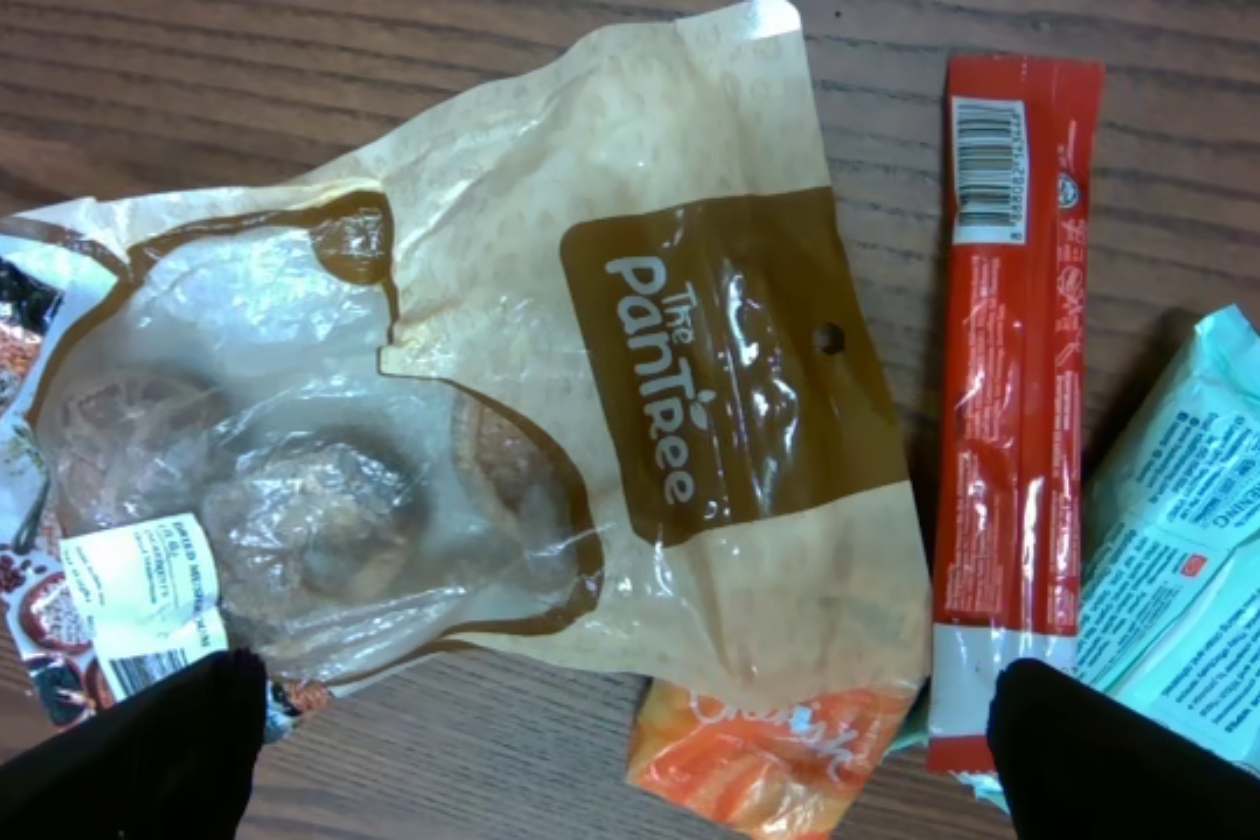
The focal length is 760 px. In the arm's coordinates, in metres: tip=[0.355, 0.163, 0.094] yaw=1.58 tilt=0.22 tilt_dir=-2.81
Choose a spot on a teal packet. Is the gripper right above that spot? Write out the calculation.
Teal packet: at (1233, 610)
Going straight down, the gripper lands at: (657, 512)
Gap right in the picture ≈ 0.123 m
Gap up in the picture ≈ -0.020 m
Picture right, in the arm's axes = (cos(yaw), sin(yaw)) = (cos(1.58), sin(1.58)) = (-0.009, 1.000)
Picture up, in the arm's axes = (-sin(yaw), cos(yaw)) = (-1.000, -0.009)
Move = gap right · picture right + gap up · picture up = 0.123 · (-0.009, 1.000) + (-0.020) · (-1.000, -0.009) = (0.019, 0.123) m
Goal = tip + move = (0.355, 0.163) + (0.019, 0.123) = (0.374, 0.286) m
Length of the move = √(0.019² + 0.123²) = 0.124 m
Lined up (within 0.02 m)? 0.124 ≥ 0.02, so no
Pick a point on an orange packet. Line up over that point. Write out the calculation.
Orange packet: at (766, 771)
Going straight down, the gripper lands at: (657, 512)
Gap right in the picture ≈ 0.026 m
Gap up in the picture ≈ -0.066 m
Picture right, in the arm's axes = (cos(yaw), sin(yaw)) = (cos(1.58), sin(1.58)) = (-0.009, 1.000)
Picture up, in the arm's axes = (-sin(yaw), cos(yaw)) = (-1.000, -0.009)
Move = gap right · picture right + gap up · picture up = 0.026 · (-0.009, 1.000) + (-0.066) · (-1.000, -0.009) = (0.066, 0.027) m
Goal = tip + move = (0.355, 0.163) + (0.066, 0.027) = (0.421, 0.190) m
Length of the move = √(0.066² + 0.027²) = 0.071 m
Lined up already (within 0.02 m)? 0.071 ≥ 0.02, so no
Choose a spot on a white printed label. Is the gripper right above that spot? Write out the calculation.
White printed label: at (138, 568)
Going straight down, the gripper lands at: (657, 512)
Gap right in the picture ≈ -0.121 m
Gap up in the picture ≈ -0.019 m
Picture right, in the arm's axes = (cos(yaw), sin(yaw)) = (cos(1.58), sin(1.58)) = (-0.009, 1.000)
Picture up, in the arm's axes = (-sin(yaw), cos(yaw)) = (-1.000, -0.009)
Move = gap right · picture right + gap up · picture up = -0.121 · (-0.009, 1.000) + (-0.019) · (-1.000, -0.009) = (0.020, -0.121) m
Goal = tip + move = (0.355, 0.163) + (0.020, -0.121) = (0.375, 0.042) m
Length of the move = √(0.020² + (-0.121)²) = 0.123 m
Lined up (within 0.02 m)? 0.123 ≥ 0.02, so no
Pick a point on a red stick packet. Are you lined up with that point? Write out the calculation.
Red stick packet: at (1025, 101)
Going straight down, the gripper lands at: (657, 512)
Gap right in the picture ≈ 0.078 m
Gap up in the picture ≈ 0.086 m
Picture right, in the arm's axes = (cos(yaw), sin(yaw)) = (cos(1.58), sin(1.58)) = (-0.009, 1.000)
Picture up, in the arm's axes = (-sin(yaw), cos(yaw)) = (-1.000, -0.009)
Move = gap right · picture right + gap up · picture up = 0.078 · (-0.009, 1.000) + 0.086 · (-1.000, -0.009) = (-0.087, 0.077) m
Goal = tip + move = (0.355, 0.163) + (-0.087, 0.077) = (0.268, 0.240) m
Length of the move = √((-0.087)² + 0.077²) = 0.116 m
Lined up (within 0.02 m)? 0.116 ≥ 0.02, so no
